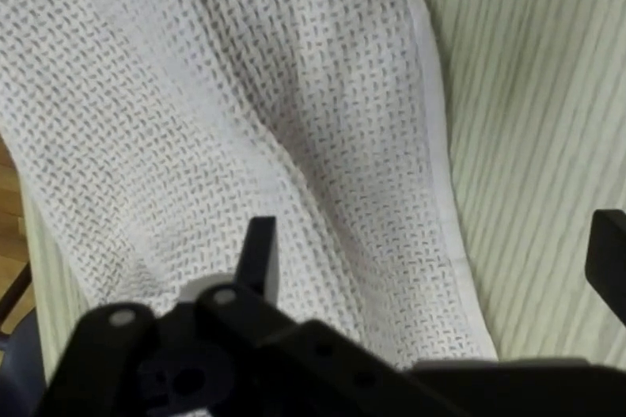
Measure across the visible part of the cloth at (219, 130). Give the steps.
Real size ≈ 17.2 cm
Endpoints: (19, 170), (441, 88)
Apparent size = √((441 - 19)² + (170 - 88)²) = 430 px
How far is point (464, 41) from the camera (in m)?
0.201
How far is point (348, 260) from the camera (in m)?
0.204
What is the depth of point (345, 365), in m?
0.086
